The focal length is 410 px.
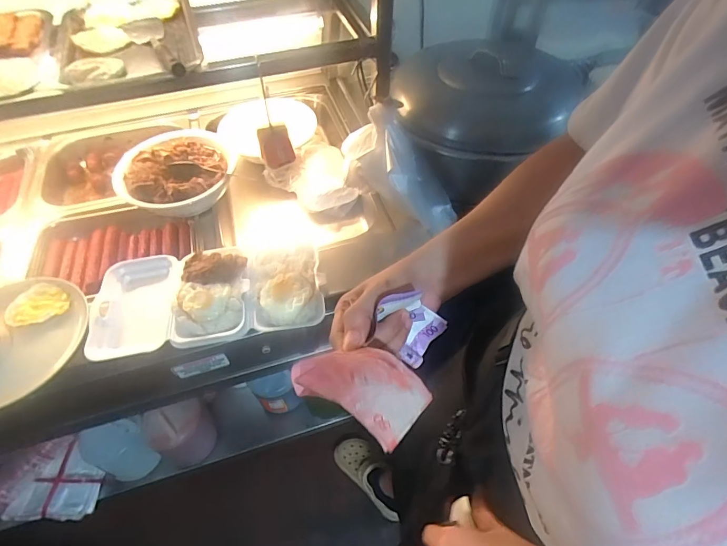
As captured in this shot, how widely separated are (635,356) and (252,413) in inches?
45.00

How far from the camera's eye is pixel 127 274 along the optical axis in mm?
679

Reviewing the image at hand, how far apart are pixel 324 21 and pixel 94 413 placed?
856mm

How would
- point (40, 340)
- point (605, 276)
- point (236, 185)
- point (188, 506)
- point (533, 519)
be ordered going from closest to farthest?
point (605, 276), point (533, 519), point (40, 340), point (236, 185), point (188, 506)

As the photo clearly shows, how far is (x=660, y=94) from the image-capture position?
0.727 feet

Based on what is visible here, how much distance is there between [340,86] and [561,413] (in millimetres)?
973

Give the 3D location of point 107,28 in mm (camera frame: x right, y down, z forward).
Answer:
(-432, -413, 696)

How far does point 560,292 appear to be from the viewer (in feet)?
0.73

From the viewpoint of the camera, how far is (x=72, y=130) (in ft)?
3.07

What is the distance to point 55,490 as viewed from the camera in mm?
1049

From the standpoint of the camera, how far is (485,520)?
1.148 feet

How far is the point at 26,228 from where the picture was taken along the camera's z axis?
80.8cm

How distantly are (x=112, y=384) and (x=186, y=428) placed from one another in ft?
1.37

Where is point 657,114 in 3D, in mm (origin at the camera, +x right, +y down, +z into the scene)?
(156, -84, 218)

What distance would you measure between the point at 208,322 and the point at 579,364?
20.39 inches

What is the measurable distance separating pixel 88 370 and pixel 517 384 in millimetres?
617

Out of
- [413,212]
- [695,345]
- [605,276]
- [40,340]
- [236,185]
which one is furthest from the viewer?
[236,185]

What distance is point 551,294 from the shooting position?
8.98 inches

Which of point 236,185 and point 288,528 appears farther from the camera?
point 288,528

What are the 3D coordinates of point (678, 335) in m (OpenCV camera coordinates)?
(0.134, 0.027, 0.176)

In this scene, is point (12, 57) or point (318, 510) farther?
point (318, 510)

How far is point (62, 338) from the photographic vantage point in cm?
63.0

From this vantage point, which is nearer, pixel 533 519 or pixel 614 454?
pixel 614 454
